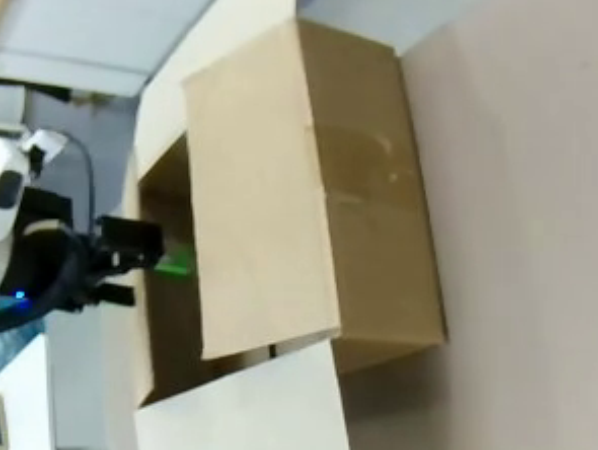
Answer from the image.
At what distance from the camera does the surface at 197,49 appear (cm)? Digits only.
71.9
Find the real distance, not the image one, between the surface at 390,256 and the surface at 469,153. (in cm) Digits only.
9.6
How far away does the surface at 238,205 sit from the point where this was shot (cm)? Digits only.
55.7
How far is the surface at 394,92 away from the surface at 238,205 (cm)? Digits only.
15.4
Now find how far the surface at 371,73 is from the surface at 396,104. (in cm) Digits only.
3.0
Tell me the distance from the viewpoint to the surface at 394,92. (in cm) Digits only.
58.2
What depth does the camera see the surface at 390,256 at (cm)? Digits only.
51.9
